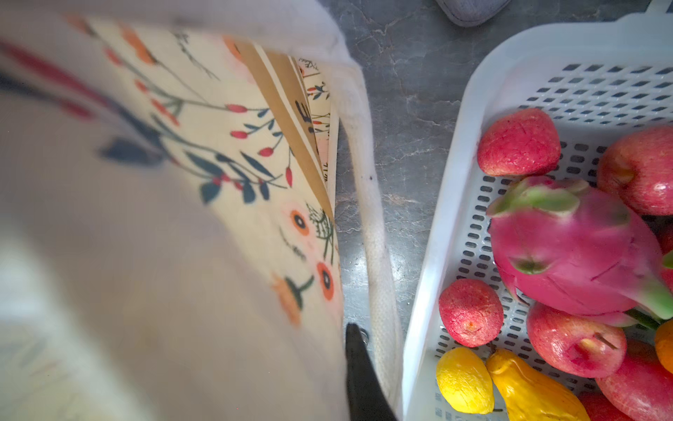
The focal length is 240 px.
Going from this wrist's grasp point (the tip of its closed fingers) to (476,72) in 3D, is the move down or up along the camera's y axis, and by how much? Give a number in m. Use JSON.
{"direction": "up", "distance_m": 0.121}

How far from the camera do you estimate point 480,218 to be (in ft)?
0.80

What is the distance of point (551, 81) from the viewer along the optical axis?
151mm

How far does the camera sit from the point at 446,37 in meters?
0.22

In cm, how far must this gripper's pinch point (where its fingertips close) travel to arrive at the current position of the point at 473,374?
22.9

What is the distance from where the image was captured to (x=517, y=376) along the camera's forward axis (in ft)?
0.77

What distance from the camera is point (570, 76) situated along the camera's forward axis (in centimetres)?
14.3

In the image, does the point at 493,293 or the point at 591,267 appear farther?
the point at 493,293

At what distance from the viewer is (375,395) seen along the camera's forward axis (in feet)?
0.20

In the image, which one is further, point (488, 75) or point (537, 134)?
point (537, 134)

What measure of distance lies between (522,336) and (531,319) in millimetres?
54

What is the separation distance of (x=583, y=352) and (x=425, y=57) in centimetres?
27.8

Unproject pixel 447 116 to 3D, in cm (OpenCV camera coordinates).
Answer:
(10.8, -8.2, 23.8)

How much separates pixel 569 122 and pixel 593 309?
137 millimetres

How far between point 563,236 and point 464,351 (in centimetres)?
17.1

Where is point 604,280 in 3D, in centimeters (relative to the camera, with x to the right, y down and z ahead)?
(16.5, 4.5, 14.7)

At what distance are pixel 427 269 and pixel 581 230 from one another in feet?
0.32

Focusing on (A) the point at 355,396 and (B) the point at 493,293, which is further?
(B) the point at 493,293

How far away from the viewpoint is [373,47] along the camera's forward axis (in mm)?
245

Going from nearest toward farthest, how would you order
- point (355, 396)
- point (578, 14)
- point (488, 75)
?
point (355, 396), point (488, 75), point (578, 14)

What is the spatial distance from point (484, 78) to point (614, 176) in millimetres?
138

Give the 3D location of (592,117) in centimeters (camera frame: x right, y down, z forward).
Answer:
(19.5, -6.2, 18.1)

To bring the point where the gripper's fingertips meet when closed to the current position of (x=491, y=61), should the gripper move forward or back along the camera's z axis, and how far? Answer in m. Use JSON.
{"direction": "forward", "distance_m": 0.039}

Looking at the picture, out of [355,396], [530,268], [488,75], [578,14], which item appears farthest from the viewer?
[578,14]

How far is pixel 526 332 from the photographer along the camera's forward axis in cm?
25.8

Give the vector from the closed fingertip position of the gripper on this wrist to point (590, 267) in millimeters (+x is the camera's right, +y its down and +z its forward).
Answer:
(159, -12, 54)

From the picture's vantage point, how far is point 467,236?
0.829 feet
